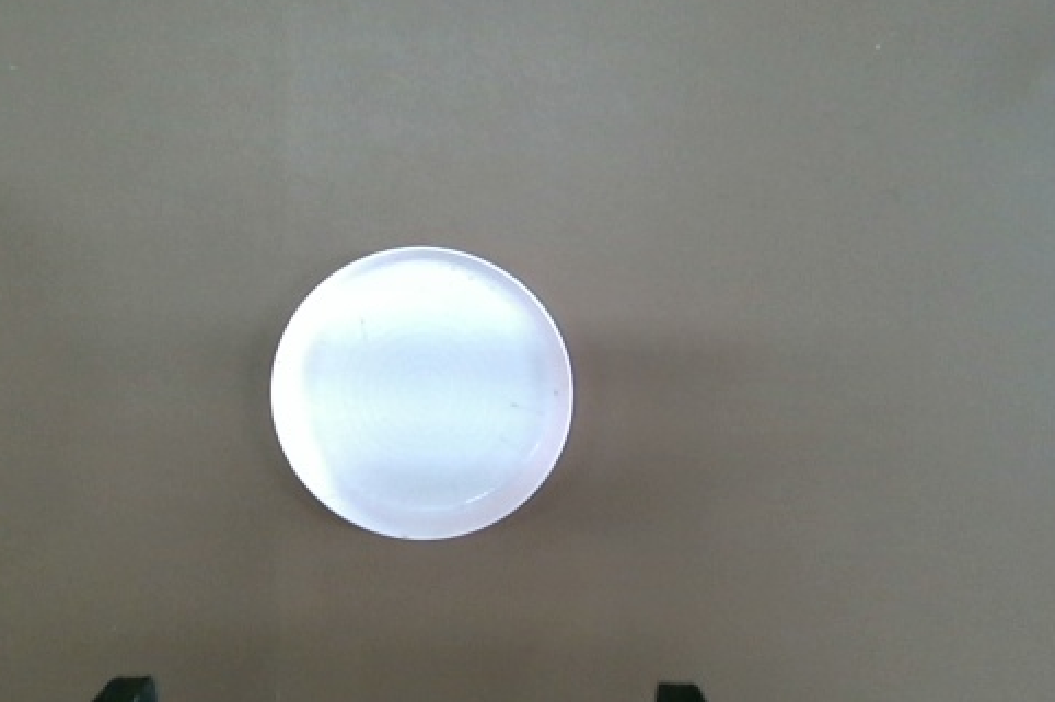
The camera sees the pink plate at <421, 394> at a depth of 53.8cm.
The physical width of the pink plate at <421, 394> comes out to 18.7cm.
